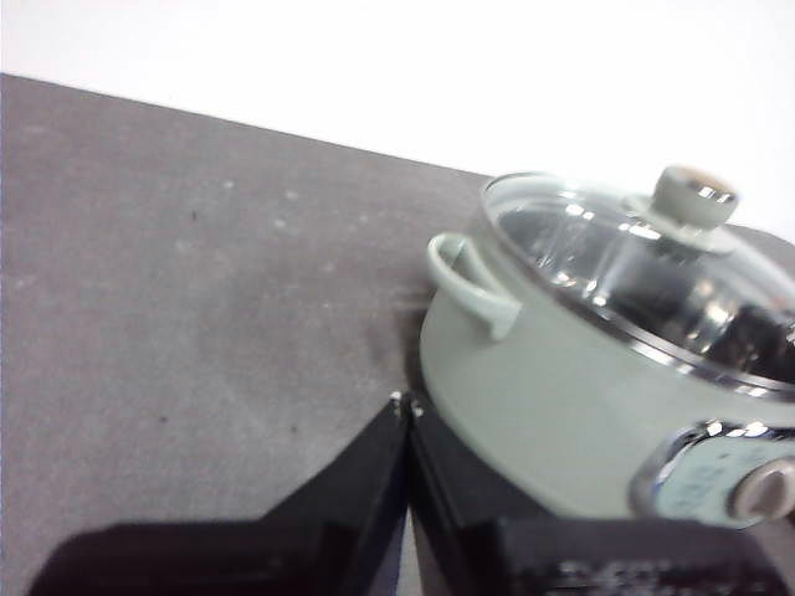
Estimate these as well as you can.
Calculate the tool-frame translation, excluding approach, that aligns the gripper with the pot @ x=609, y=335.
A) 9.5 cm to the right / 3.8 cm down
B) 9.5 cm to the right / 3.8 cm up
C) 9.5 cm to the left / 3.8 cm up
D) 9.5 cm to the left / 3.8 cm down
A)
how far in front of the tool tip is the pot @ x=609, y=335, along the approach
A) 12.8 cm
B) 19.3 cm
A)
